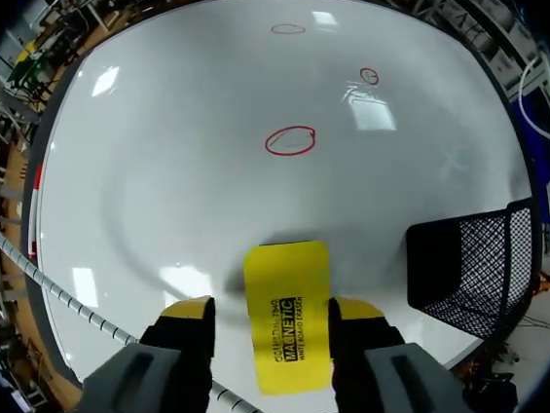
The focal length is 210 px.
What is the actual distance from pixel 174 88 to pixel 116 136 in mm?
77

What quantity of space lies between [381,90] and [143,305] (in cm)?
29.7

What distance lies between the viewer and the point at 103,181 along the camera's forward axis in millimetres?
146

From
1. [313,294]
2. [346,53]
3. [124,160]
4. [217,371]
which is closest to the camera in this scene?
[313,294]

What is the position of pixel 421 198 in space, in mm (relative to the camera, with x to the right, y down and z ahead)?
(130, -8, 148)

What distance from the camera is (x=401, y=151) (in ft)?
0.504

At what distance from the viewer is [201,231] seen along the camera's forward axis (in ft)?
0.463

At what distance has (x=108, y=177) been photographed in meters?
0.147

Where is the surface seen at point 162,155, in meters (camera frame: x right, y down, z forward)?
(-0.094, -0.043, 0.150)

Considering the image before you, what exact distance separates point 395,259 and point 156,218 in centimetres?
19.2

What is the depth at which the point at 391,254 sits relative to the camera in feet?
0.459

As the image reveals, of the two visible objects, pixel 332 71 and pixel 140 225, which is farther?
pixel 332 71

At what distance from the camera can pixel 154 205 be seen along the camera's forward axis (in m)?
0.144

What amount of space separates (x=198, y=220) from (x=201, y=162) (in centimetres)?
4.5

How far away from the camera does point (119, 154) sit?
15.0 centimetres

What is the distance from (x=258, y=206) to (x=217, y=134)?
68 millimetres

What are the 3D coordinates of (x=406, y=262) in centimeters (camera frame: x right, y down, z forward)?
(10.8, 4.5, 13.9)

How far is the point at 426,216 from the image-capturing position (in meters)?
0.145

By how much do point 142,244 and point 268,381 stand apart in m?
0.139

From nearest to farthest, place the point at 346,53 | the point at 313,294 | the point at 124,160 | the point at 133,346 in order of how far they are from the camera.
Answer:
the point at 133,346 → the point at 313,294 → the point at 124,160 → the point at 346,53

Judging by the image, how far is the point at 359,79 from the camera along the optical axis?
0.166 meters

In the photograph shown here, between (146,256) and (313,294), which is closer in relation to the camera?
(313,294)

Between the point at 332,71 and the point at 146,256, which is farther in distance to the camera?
the point at 332,71
